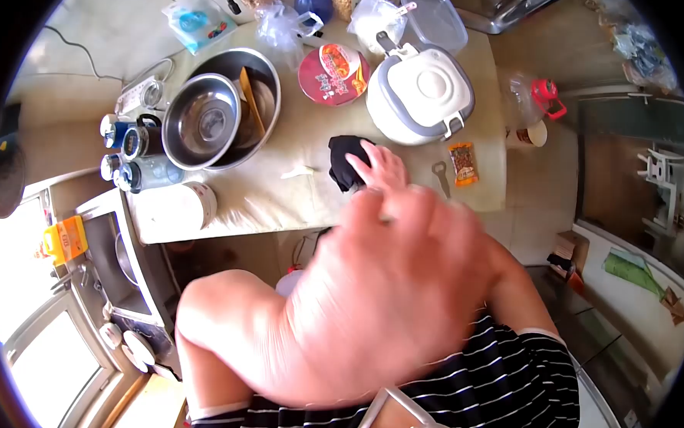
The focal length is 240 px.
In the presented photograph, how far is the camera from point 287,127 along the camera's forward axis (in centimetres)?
52.5

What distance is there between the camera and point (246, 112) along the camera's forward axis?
494 millimetres

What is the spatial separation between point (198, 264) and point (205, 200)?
1563mm

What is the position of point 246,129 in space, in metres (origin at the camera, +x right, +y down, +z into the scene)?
(-0.230, -0.207, 0.515)

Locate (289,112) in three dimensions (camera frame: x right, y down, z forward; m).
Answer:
(-0.123, -0.242, 0.515)

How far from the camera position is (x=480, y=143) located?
507mm

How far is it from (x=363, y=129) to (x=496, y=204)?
408 mm

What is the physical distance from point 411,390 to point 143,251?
90.0 cm

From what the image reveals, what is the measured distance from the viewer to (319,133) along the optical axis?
0.525 meters

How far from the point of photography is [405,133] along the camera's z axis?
43.0cm

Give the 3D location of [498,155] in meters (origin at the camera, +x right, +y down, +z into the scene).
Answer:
(0.409, -0.160, 0.513)

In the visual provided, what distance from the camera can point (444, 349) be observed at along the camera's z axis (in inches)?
3.23

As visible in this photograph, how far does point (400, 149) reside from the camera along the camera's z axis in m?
0.528

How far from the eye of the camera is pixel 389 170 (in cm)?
41.6

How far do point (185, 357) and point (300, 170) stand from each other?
0.455 meters

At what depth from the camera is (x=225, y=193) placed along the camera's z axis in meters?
0.570
